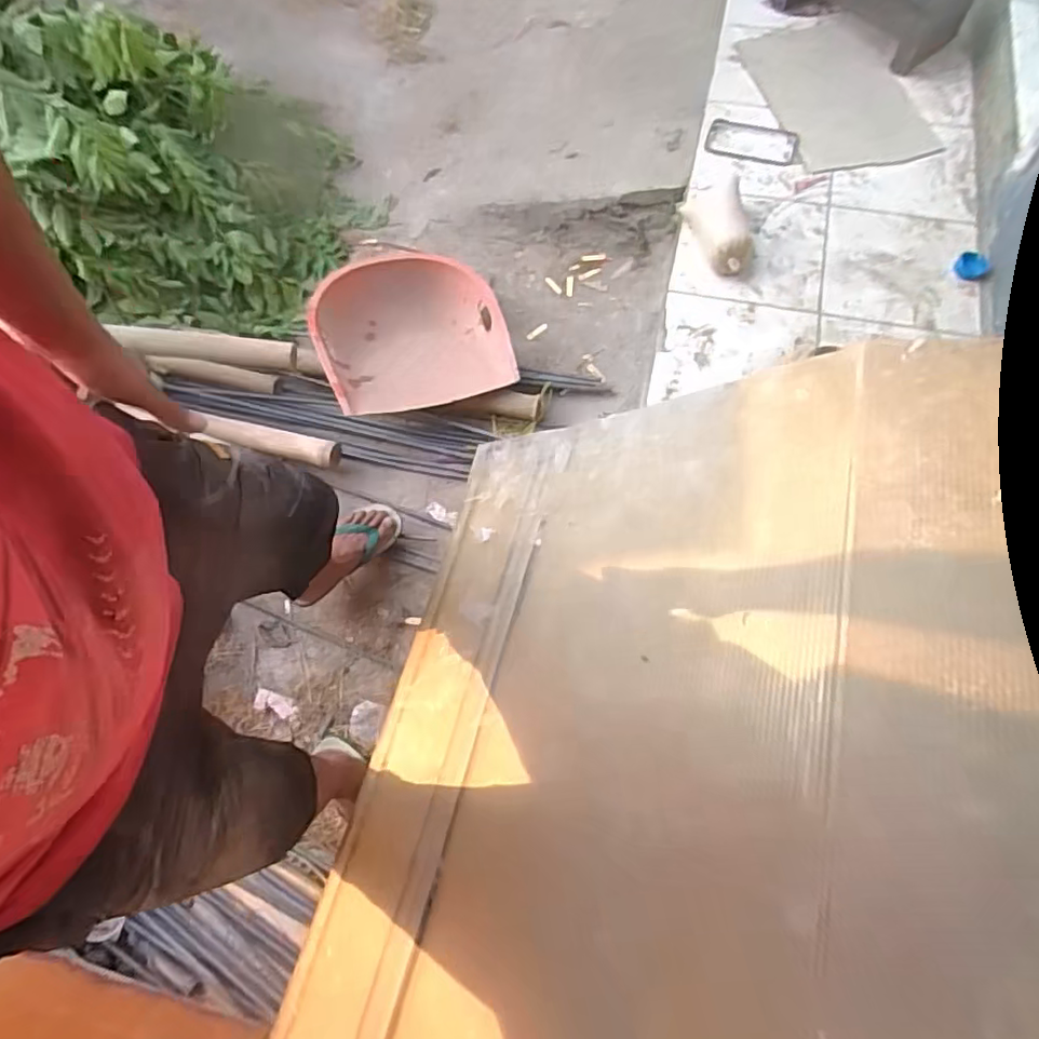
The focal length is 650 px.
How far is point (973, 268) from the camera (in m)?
1.318
